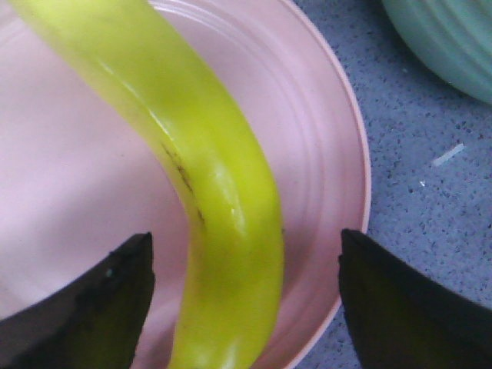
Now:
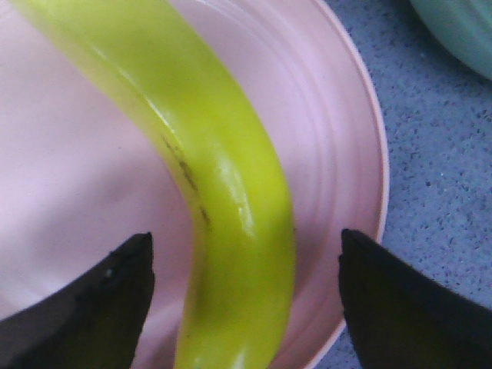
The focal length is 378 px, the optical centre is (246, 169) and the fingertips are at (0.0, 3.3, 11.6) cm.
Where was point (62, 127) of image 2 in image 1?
[69, 136]
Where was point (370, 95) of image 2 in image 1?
[353, 106]
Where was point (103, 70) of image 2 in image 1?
[109, 83]
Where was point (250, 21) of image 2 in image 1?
[244, 39]
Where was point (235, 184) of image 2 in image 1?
[228, 188]
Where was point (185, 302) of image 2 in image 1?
[182, 300]
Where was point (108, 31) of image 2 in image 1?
[114, 50]
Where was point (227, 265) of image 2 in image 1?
[220, 264]
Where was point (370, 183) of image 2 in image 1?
[355, 189]
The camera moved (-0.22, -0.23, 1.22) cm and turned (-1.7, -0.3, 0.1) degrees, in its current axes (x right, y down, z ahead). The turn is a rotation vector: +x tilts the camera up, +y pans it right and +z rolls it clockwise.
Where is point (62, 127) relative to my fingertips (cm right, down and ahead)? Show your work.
Match in image 1: (69, 136)
Lens distortion: small
With the camera's turn undone = (69, 136) rotated by (1.7, 0.3, -0.1) degrees = (71, 125)
Parallax in x = 71 - 62 = 9 px, too small to triangulate
Depth ≈ 15.0 cm
Right of the camera = (x - centre x) * depth / focal length = (62 - 246) * 15.0 / 378 = -7.3 cm
Down from the camera = (y - centre y) * depth / focal length = (127 - 169) * 15.0 / 378 = -1.7 cm
From the fingertips = (right, down, depth) - fingertips = (-7.3, -1.7, 15.0) - (0.0, 3.3, 11.6) = (-7.3, -5.0, 3.4) cm
Would closing now pinch that exact spot? no
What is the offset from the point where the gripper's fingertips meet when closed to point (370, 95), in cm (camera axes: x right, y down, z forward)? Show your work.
Match in image 1: (353, 106)
Lens distortion: small
With the camera's turn undone = (353, 106) rotated by (1.7, 0.3, -0.1) degrees = (356, 94)
Parallax in x = 356 - 370 = -14 px
Pixels from centre = 356 - 246 = 110 px
Depth = (focal length * move right - pixels from centre * move ahead) / parallax = (378 * (-0.22) - 110 * 1.22) / (-14) = (-83.16 - 134.2) / (-14) = -217.36 / (-14) = 15.5 cm
Right of the camera = (x - centre x) * depth / focal length = (370 - 246) * 15.5 / 378 = 5.1 cm
Down from the camera = (y - centre y) * depth / focal length = (95 - 169) * 15.5 / 378 = -3.0 cm
From the fingertips = (right, down, depth) - fingertips = (5.1, -3.0, 15.5) - (0.0, 3.3, 11.6) = (5.1, -6.3, 3.9) cm
Would closing now pinch that exact spot? no
